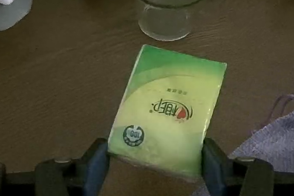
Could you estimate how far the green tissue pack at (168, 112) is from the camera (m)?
About 0.16 m.
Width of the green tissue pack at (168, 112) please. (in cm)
About 4 cm across.
